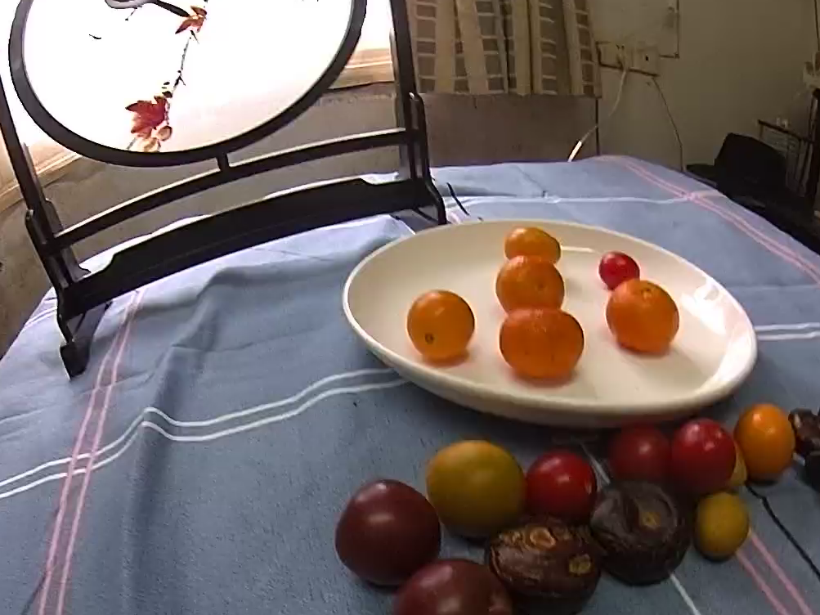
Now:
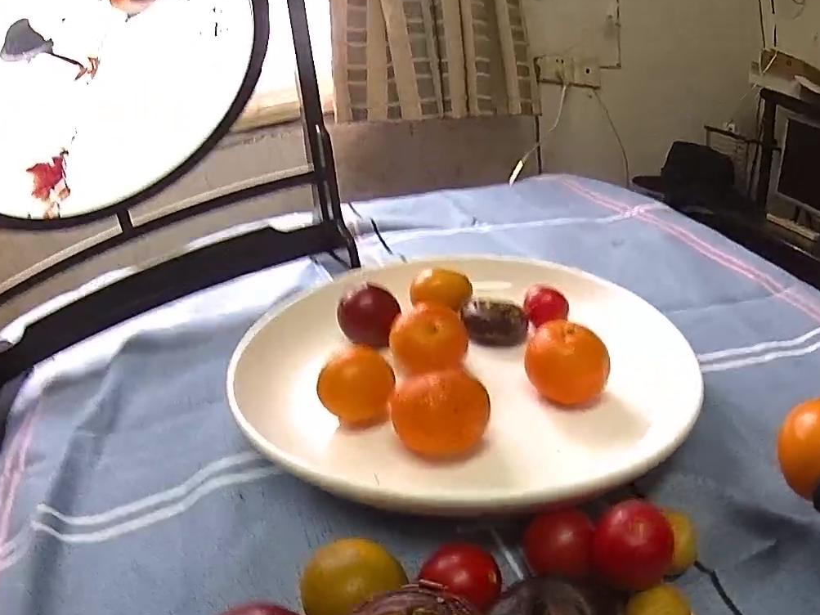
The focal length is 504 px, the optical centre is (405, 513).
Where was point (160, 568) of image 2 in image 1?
[277, 462]
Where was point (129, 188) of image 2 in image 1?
[230, 131]
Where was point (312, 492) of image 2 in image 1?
[427, 400]
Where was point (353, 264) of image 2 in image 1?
[440, 220]
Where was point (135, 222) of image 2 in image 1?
[233, 164]
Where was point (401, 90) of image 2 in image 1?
[468, 65]
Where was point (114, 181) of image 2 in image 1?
[216, 125]
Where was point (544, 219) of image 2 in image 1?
[609, 196]
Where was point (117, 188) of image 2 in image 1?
[218, 131]
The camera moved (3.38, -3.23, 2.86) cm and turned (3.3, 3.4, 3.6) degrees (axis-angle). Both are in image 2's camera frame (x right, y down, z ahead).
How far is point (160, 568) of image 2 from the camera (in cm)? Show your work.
Same point in image 1: (277, 462)
Lens distortion: too large to triangulate
Depth: about 21.2 cm
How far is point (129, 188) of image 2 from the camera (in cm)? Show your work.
Same point in image 1: (230, 131)
Lens distortion: too large to triangulate
Depth: about 29.4 cm
